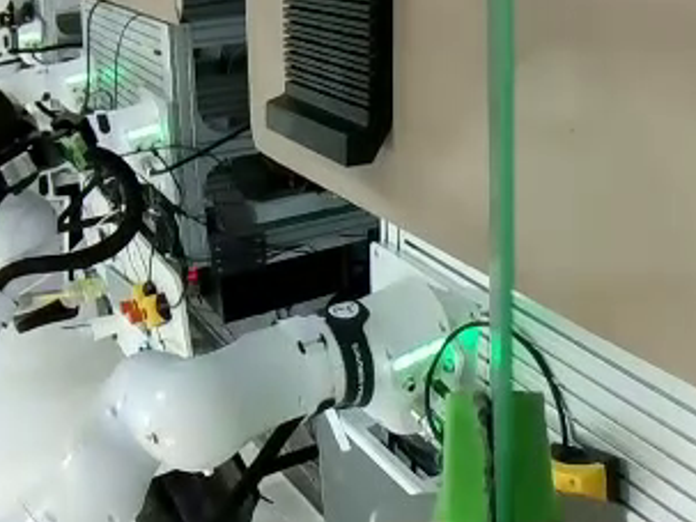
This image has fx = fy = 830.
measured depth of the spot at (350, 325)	0.97 m
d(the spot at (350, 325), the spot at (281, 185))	1.52 m
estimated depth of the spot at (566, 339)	0.82 m
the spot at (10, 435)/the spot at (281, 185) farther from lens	The spot at (10, 435)
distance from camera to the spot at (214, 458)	0.86 m
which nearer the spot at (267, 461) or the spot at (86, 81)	The spot at (86, 81)
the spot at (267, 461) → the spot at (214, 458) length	2.38 m
